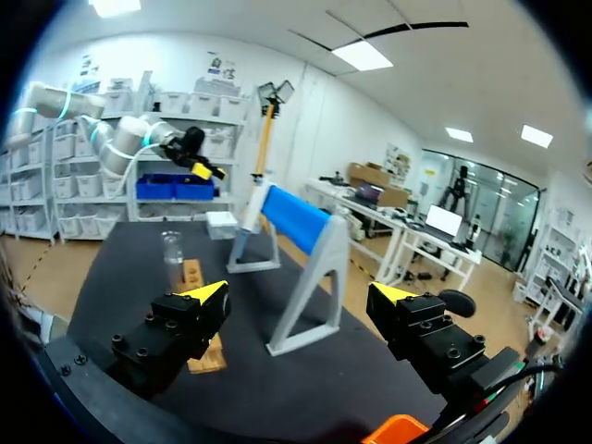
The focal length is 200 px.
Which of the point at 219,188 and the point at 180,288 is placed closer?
the point at 180,288

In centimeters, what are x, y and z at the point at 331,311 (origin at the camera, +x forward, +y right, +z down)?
(36.1, 6.5, 19.3)

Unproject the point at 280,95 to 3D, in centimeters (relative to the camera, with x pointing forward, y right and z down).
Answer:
(161.7, -18.3, -115.7)

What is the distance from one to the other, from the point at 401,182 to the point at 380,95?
245.7cm

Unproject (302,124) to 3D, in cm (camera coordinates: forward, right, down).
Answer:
(267.5, 4.6, -136.1)

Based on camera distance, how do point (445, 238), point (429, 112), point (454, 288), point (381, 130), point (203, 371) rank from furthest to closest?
1. point (381, 130)
2. point (429, 112)
3. point (454, 288)
4. point (445, 238)
5. point (203, 371)

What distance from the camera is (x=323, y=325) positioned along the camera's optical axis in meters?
0.38

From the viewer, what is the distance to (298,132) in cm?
268.5

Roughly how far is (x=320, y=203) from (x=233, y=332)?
2964 mm

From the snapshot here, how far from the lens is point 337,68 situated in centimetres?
231.9

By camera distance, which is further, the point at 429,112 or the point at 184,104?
the point at 429,112

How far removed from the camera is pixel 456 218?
55.30 inches

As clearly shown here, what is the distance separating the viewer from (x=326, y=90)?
2.63 meters

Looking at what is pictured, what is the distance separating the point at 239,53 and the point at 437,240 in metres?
3.03

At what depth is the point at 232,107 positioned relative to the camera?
1656 mm

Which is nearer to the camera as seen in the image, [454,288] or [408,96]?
[454,288]

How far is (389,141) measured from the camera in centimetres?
380.7

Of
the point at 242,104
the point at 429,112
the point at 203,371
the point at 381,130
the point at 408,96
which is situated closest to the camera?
the point at 203,371

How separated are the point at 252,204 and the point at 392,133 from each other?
4424mm

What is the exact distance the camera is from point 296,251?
2.37 m

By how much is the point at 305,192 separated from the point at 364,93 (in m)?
2.25

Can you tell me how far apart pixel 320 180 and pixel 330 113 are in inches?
48.02

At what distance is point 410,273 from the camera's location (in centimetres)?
217.6
